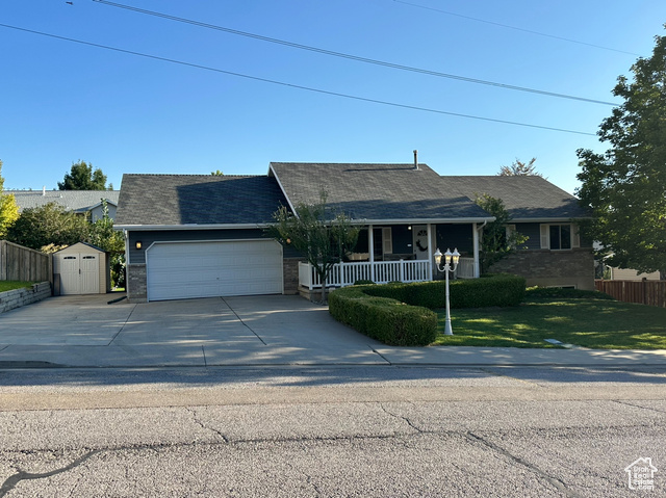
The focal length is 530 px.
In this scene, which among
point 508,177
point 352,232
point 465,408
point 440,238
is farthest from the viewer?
point 508,177

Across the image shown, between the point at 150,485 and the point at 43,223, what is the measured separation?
77.4ft

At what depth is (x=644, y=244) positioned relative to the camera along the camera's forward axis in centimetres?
1784

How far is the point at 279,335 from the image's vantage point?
11.9 meters

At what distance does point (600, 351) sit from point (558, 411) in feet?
19.7

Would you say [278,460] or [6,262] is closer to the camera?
[278,460]

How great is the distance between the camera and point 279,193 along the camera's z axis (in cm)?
2242

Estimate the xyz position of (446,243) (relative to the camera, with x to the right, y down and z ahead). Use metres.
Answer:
(4.71, -0.22, 21.75)

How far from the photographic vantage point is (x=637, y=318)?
55.0 feet

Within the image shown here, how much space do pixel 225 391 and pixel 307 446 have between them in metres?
2.44

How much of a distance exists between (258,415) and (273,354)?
400 cm

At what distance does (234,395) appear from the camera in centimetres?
688

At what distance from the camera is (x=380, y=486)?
164 inches

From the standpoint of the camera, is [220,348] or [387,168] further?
[387,168]

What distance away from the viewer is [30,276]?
64.9 feet

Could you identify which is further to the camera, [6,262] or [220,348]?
[6,262]

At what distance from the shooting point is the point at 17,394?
6598 mm

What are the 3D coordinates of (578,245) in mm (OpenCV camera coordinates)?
(11072, -141, 23750)

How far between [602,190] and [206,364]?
57.9 ft

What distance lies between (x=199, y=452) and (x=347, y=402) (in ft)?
7.66

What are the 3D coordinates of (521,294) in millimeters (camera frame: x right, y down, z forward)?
(6518, 1580, 18141)

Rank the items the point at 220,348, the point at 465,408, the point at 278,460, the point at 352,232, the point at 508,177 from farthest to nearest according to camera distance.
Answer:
the point at 508,177, the point at 352,232, the point at 220,348, the point at 465,408, the point at 278,460

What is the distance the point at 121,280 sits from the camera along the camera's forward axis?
2611cm
